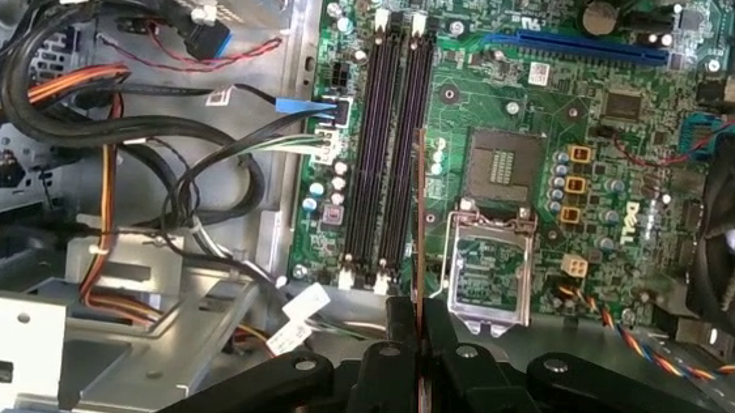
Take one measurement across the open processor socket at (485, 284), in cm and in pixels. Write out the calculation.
True span ≈ 5.9 cm
Edge pixels: (483, 324), (490, 221)
Span in pixels = √((490 − 483)² + (324 − 221)²) = 103 px
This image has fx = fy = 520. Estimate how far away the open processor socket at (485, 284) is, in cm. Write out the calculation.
Distance from the camera = focal length × true span / span in pixels = 520 × 5.9 / 103 = 29.8 cm
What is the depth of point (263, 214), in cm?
31.6
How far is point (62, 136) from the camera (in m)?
0.224
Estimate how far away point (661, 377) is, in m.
0.282
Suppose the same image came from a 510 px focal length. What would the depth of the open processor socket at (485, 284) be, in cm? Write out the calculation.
Distance from the camera = focal length × true span / span in pixels = 510 × 5.9 / 103 = 29.2 cm
